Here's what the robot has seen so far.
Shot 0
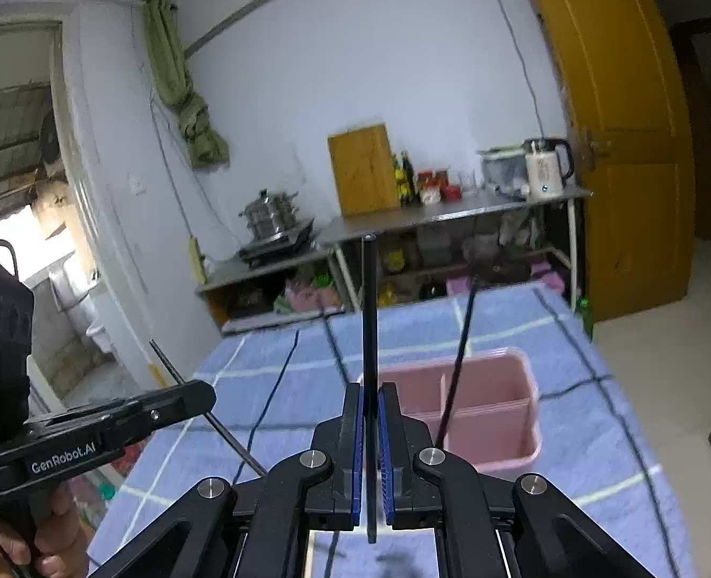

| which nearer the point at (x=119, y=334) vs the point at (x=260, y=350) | the point at (x=260, y=350) |
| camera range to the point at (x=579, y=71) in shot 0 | 91 cm |
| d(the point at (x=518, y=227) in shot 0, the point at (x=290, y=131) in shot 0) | 127 cm |
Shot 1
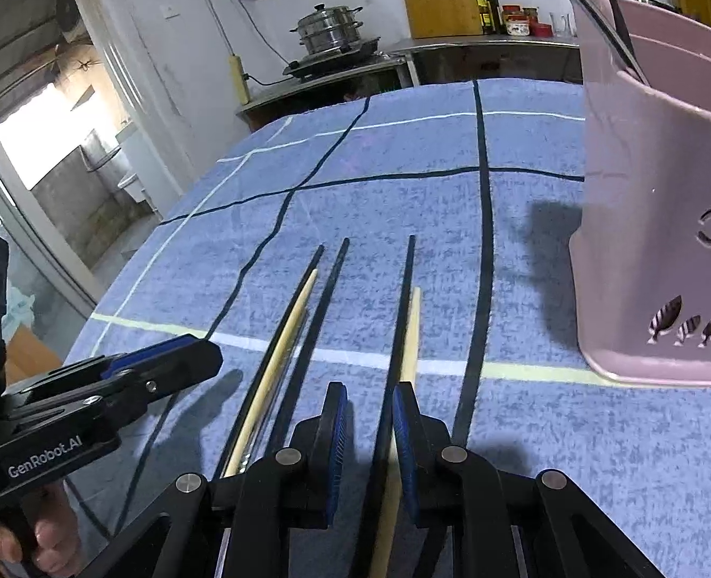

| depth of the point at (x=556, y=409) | 10 cm |
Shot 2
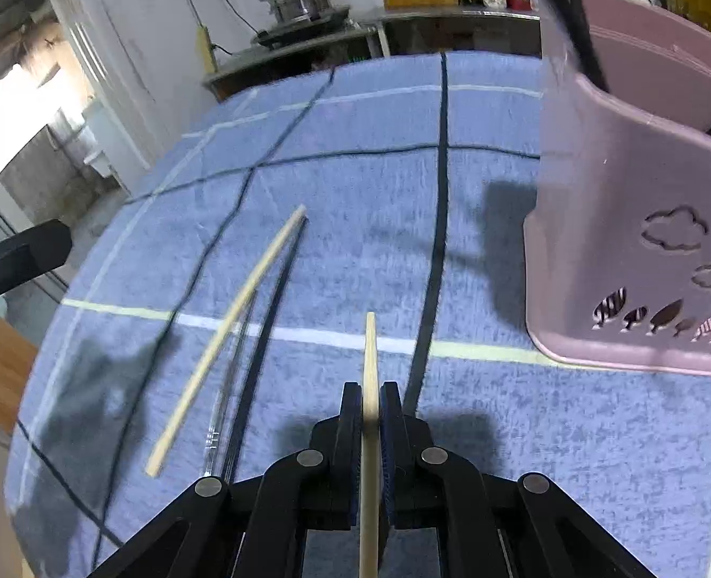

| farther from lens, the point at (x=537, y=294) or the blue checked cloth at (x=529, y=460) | the point at (x=537, y=294) |
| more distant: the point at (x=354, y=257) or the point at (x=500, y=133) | the point at (x=500, y=133) |
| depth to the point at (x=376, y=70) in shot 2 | 39 cm |
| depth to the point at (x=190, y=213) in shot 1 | 37 cm |
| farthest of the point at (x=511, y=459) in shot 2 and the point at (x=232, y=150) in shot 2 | the point at (x=232, y=150) in shot 2 |
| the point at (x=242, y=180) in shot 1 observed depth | 37 cm |
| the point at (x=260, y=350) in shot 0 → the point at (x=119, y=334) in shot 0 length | 162 cm |
